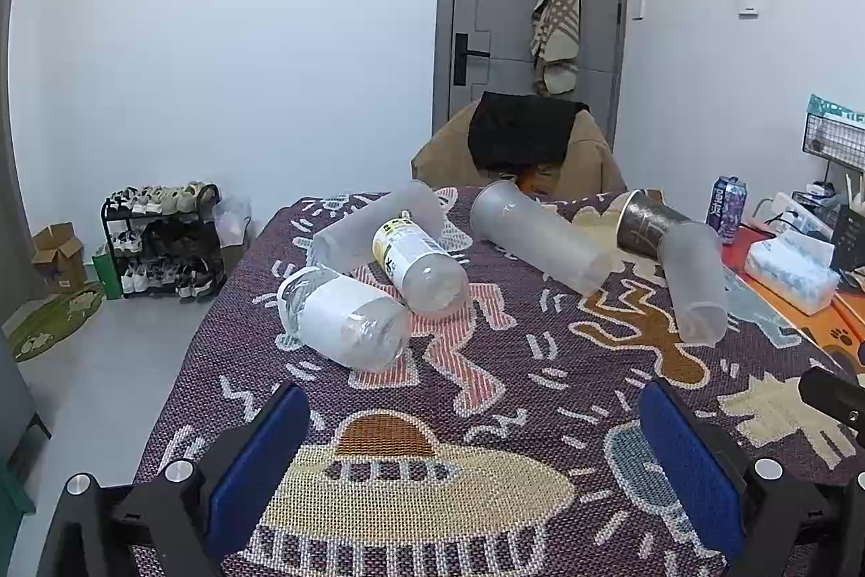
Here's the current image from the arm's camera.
Q: Could a parallel gripper set to 10cm close around the frosted cup near <504, 217>? Reply YES or NO.
A: YES.
Q: How far away from the viewer does the woven cloth near <473, 534> sit, in cm?
A: 20.7cm.
Q: Let me know the depth of the frosted cup near <504, 217>. [cm]
A: 52.5cm.
